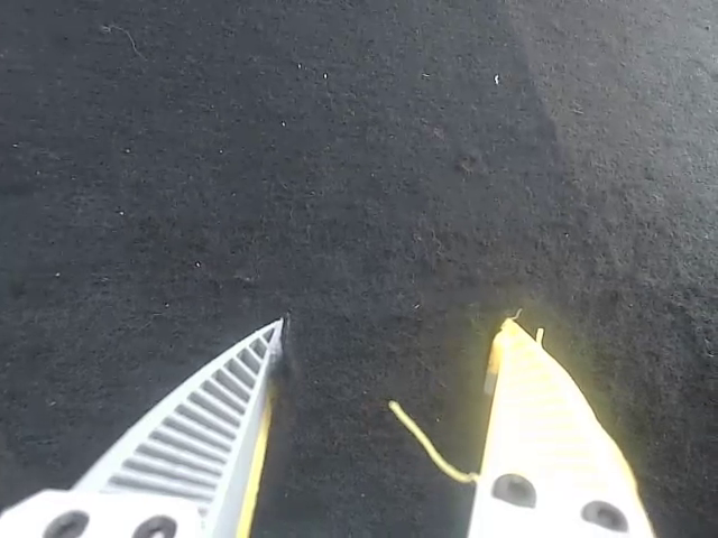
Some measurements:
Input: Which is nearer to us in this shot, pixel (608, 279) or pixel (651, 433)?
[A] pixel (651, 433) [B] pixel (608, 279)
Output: [A]
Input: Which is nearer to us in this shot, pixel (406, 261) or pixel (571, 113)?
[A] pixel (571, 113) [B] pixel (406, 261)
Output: [B]
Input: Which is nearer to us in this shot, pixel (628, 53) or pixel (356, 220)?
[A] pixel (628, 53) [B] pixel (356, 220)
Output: [B]
